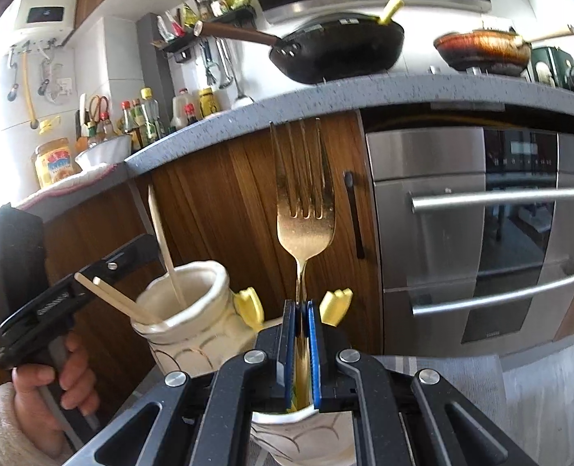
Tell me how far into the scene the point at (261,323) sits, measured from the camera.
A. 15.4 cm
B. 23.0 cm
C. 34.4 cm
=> A. 15.4 cm
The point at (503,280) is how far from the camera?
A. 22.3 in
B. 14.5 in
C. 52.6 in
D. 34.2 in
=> B. 14.5 in
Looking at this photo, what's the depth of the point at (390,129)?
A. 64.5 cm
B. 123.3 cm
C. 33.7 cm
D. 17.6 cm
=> C. 33.7 cm
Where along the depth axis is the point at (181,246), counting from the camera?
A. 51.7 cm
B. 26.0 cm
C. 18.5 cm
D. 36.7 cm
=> A. 51.7 cm
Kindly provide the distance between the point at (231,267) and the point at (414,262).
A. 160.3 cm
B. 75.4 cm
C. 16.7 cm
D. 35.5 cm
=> D. 35.5 cm
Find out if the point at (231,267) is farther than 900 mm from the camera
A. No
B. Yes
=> A. No
